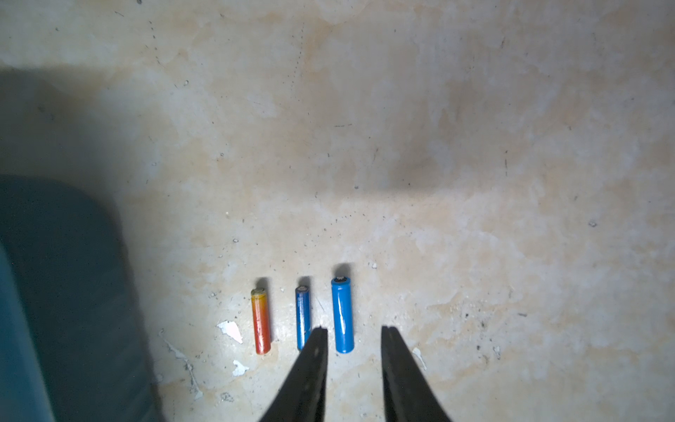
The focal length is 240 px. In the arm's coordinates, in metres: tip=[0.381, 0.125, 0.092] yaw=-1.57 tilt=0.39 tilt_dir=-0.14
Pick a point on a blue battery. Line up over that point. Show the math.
Blue battery: at (341, 285)
Going straight down, the gripper lands at: (338, 275)
Offset right in the image ≈ 0.002 m
Offset up in the image ≈ -0.004 m
Image right, in the arm's axes = (cos(yaw), sin(yaw)) = (cos(-1.57), sin(-1.57)) = (0.001, -1.000)
Image up, in the arm's axes = (-sin(yaw), cos(yaw)) = (1.000, 0.001)
Move = offset right × image right + offset up × image up = 0.002 × (0.001, -1.000) + (-0.004) × (1.000, 0.001) = (-0.004, -0.002) m
Target = tip + move = (0.381, 0.125) + (-0.004, -0.002) = (0.377, 0.123) m
Distance to move = √((-0.004)² + (-0.002)²) = 0.004 m
Lined up before the move (within 0.02 m)? 0.004 < 0.02, so yes
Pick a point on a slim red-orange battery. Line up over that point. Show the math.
Slim red-orange battery: at (258, 295)
Going straight down, the gripper lands at: (338, 275)
Offset right in the image ≈ -0.055 m
Offset up in the image ≈ -0.011 m
Image right, in the arm's axes = (cos(yaw), sin(yaw)) = (cos(-1.57), sin(-1.57)) = (0.001, -1.000)
Image up, in the arm's axes = (-sin(yaw), cos(yaw)) = (1.000, 0.001)
Move = offset right × image right + offset up × image up = -0.055 × (0.001, -1.000) + (-0.011) × (1.000, 0.001) = (-0.011, 0.055) m
Target = tip + move = (0.381, 0.125) + (-0.011, 0.055) = (0.370, 0.180) m
Distance to move = √((-0.011)² + 0.055²) = 0.056 m
Lined up before the move (within 0.02 m)? 0.056 ≥ 0.02, so no
